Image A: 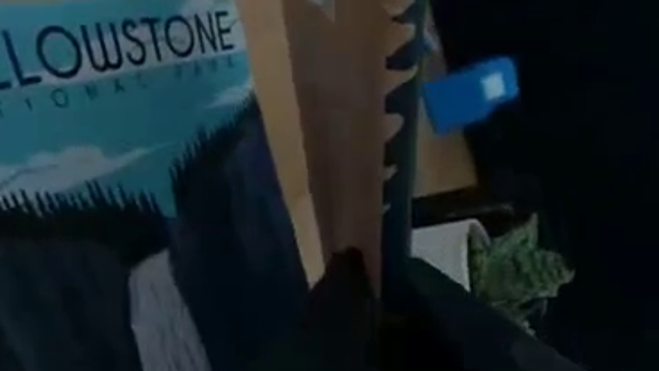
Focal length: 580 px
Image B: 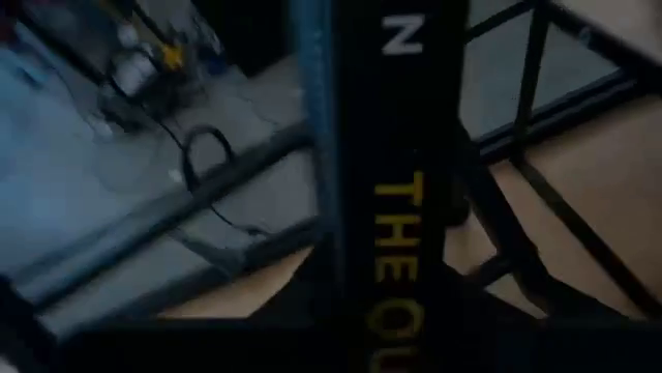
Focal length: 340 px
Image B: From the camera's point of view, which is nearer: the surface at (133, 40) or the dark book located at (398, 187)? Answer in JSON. {"value": "dark book located at (398, 187)"}
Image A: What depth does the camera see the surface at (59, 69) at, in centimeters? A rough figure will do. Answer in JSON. {"value_cm": 17}
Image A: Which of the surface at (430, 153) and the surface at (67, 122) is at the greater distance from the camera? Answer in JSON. {"value": "surface at (430, 153)"}
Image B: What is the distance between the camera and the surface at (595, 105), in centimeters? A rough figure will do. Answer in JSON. {"value_cm": 27}
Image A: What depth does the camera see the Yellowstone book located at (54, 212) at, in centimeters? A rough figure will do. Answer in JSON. {"value_cm": 16}
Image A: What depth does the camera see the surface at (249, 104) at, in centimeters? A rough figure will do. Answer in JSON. {"value_cm": 25}
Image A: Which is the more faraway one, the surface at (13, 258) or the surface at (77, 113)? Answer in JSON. {"value": "surface at (77, 113)"}
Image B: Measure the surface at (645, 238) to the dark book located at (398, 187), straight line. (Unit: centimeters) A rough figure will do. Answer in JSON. {"value_cm": 25}
